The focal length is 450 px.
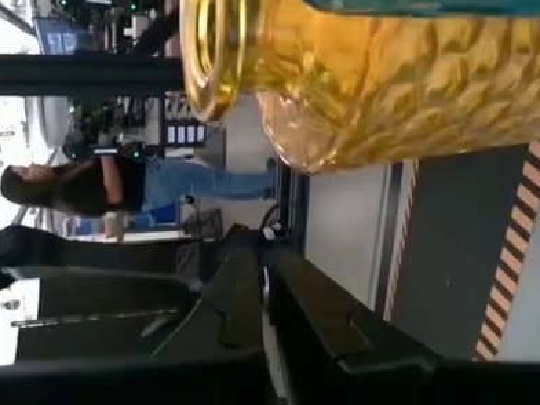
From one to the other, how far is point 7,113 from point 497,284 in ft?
11.881

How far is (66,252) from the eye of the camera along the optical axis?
0.534 m

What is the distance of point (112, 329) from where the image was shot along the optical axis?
273.7 centimetres

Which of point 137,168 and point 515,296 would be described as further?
point 137,168

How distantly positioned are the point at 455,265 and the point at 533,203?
34.5 cm

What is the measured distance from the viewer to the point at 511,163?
1.214 metres

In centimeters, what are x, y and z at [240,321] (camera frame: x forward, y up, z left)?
(7.2, -1.9, 0.5)

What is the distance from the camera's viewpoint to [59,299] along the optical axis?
2.787 metres

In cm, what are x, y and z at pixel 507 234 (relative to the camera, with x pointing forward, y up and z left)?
(124.4, -8.5, -62.8)

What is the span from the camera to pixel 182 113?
1864mm

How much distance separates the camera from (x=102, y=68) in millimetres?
479

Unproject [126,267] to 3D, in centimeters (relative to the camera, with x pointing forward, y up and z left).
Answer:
(55.0, -8.2, 18.1)

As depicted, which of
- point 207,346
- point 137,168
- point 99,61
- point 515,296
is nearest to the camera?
point 207,346

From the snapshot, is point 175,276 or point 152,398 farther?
point 175,276

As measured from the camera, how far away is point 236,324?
0.232 ft

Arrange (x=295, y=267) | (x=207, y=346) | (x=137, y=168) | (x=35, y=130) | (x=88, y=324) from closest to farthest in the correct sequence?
(x=207, y=346)
(x=295, y=267)
(x=137, y=168)
(x=88, y=324)
(x=35, y=130)

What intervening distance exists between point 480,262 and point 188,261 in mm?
1041

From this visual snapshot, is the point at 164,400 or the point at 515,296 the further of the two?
the point at 515,296

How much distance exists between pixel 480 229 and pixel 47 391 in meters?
1.430

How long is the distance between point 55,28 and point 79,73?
2539 mm

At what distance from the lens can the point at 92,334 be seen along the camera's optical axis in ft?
8.781

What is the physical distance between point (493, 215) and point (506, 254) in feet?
0.352

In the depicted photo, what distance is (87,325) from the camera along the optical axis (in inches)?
106.93
